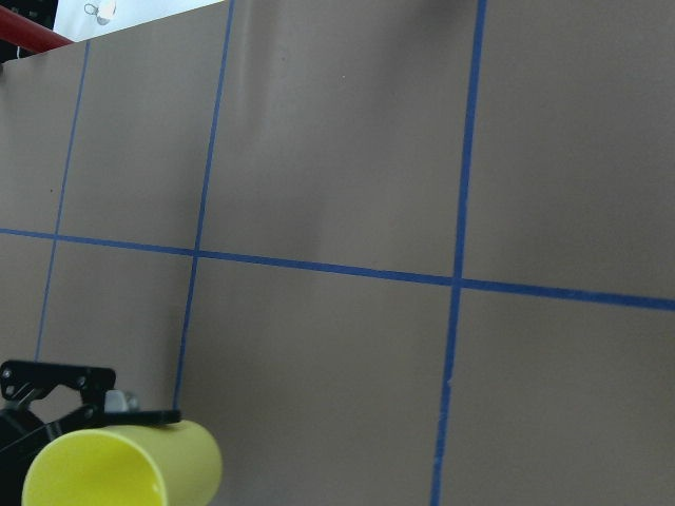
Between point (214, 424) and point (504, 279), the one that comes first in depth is point (504, 279).
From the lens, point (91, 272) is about 0.77 m away.
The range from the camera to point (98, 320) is 0.75 m.
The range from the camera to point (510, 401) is 0.46 m.
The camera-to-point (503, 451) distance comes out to 0.46 m.
